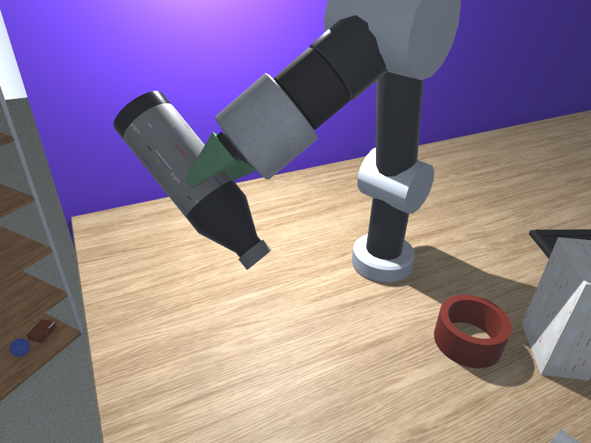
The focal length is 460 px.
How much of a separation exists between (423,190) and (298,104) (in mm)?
384

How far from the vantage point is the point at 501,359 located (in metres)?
0.659

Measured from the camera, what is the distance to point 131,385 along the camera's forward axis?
60.9cm

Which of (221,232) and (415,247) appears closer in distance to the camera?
(221,232)

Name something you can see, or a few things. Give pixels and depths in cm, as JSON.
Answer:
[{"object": "bottle", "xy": [171, 167], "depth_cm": 41.0}]

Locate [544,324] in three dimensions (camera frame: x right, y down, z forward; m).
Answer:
(0.348, 0.144, 0.641)

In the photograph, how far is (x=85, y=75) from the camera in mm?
816

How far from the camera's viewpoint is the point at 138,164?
94.3 cm

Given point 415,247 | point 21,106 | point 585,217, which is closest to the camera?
point 415,247

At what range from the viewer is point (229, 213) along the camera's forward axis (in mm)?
412

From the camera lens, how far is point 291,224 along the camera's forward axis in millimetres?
934

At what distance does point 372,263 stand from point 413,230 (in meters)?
0.188

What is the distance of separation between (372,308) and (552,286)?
258mm

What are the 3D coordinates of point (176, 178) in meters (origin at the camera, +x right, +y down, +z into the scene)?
(-0.106, -0.039, 0.411)

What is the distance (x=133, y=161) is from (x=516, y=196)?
2.782ft

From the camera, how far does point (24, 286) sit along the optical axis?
1746mm

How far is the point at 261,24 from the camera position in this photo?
90.6 centimetres

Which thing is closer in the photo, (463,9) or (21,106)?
(463,9)
